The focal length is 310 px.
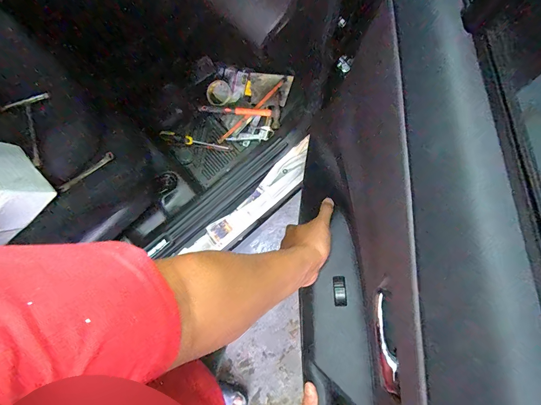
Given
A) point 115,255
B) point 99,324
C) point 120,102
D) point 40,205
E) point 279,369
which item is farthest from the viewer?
point 279,369

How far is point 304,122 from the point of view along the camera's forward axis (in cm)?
91.6

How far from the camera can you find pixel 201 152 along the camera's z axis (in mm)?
1037

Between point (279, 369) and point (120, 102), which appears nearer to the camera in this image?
point (120, 102)

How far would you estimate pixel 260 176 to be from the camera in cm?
96.4

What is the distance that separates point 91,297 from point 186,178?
830 millimetres

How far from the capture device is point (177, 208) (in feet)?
3.110

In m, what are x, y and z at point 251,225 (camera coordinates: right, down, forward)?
(-0.061, 0.073, 0.988)

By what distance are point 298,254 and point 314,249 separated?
4.0 cm

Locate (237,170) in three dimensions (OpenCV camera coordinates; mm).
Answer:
(-101, -100, 945)

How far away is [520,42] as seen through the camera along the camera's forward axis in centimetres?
28.9

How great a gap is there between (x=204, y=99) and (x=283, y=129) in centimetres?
32.7

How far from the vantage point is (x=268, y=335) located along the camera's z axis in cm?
122.9

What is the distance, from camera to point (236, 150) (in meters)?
1.047

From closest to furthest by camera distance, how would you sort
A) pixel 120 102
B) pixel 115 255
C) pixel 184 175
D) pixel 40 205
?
1. pixel 115 255
2. pixel 40 205
3. pixel 120 102
4. pixel 184 175

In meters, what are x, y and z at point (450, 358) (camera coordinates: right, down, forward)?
(0.147, 0.128, 0.250)

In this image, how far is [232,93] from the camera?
41.77 inches

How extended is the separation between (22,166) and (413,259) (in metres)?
0.718

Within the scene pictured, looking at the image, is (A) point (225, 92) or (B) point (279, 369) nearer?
(A) point (225, 92)

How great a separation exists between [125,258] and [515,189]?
0.316m

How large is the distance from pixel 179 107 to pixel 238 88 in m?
0.213

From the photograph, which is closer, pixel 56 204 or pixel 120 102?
pixel 56 204

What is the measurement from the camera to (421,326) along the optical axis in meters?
0.268
